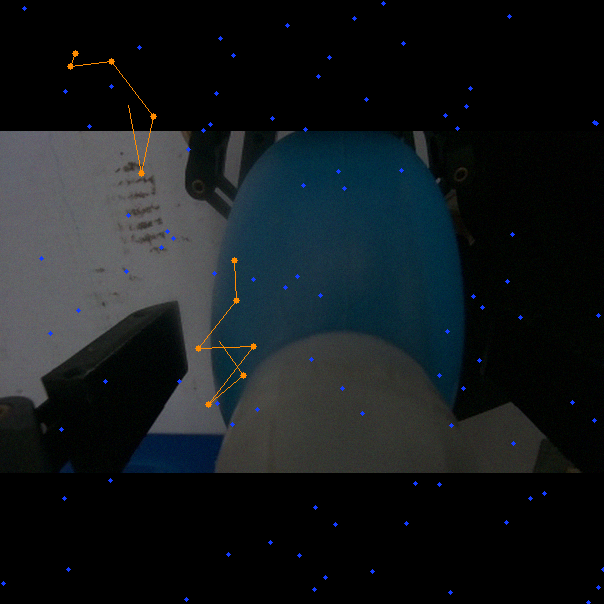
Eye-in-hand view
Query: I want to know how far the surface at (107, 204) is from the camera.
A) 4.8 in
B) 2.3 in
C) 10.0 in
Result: C
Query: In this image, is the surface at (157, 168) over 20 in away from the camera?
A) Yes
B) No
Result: B
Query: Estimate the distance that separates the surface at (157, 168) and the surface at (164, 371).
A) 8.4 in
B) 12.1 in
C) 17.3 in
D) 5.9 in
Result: A
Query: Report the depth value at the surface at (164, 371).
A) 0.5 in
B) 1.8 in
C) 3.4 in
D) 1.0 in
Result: C
